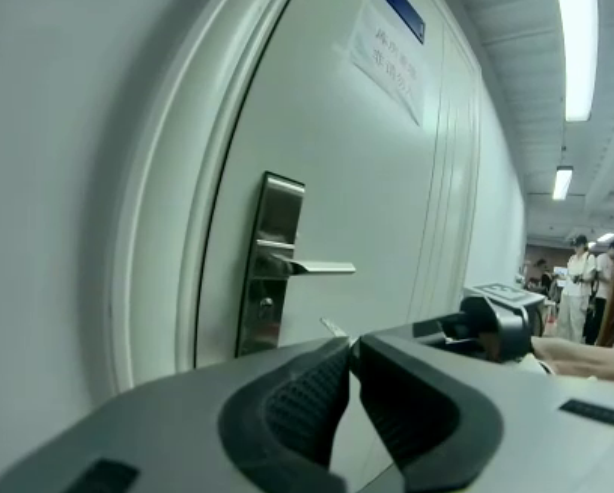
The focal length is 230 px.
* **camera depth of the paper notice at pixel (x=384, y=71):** 17 inches
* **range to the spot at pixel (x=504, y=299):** 6 inches
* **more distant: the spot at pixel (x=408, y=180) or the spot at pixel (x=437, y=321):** The spot at pixel (x=408, y=180)
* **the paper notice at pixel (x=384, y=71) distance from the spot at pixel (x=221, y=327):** 24 inches
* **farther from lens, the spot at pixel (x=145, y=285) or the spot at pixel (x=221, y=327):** The spot at pixel (x=221, y=327)
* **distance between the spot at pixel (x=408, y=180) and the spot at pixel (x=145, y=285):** 23 inches
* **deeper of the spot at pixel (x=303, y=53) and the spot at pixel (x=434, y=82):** The spot at pixel (x=434, y=82)
